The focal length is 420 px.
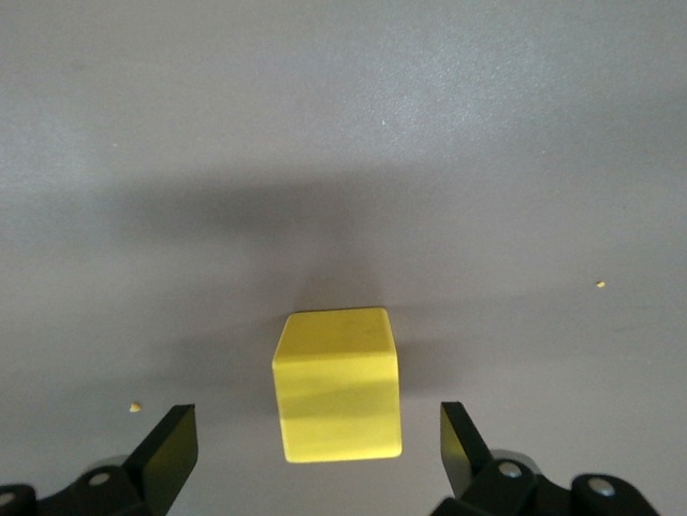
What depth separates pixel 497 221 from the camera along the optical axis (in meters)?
0.20

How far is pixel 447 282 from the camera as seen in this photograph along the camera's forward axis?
20.5cm

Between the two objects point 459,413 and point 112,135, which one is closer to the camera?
point 459,413

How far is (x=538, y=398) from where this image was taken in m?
0.22

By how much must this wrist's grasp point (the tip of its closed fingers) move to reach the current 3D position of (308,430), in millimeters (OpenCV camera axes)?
(-5, 12, 10)

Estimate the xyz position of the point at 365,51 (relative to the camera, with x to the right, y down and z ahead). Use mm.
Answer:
(8, -90, 178)

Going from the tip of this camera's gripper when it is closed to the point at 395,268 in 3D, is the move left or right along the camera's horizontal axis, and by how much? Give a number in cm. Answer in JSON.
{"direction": "right", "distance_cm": 3.5}

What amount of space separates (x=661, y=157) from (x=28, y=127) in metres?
0.29

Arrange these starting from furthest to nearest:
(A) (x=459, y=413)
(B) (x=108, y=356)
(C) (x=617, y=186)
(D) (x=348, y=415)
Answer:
(B) (x=108, y=356), (C) (x=617, y=186), (D) (x=348, y=415), (A) (x=459, y=413)

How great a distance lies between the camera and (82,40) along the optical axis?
178 millimetres

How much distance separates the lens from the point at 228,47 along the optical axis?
178 mm

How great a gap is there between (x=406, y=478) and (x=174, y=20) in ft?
0.85

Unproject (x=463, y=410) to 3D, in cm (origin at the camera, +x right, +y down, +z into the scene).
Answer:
(4.0, 5.1, 14.1)

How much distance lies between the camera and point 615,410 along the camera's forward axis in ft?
0.73

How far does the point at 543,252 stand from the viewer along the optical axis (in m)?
0.20

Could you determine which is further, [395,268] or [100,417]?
[100,417]

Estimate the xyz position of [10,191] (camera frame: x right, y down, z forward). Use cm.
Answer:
(-15.9, -3.2, 19.5)

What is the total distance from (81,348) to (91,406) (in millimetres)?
35

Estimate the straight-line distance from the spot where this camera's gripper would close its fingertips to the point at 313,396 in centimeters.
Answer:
0.8

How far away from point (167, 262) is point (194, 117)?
0.231 feet

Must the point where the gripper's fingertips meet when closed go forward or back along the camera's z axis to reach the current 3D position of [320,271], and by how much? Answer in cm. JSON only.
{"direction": "forward", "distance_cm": 4.1}

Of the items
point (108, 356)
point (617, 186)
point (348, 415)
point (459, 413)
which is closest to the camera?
point (459, 413)

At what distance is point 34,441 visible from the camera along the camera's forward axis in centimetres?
23.2

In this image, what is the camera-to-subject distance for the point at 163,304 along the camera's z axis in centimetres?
21.0

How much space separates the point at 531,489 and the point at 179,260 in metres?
0.17

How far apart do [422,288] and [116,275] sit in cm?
15.2
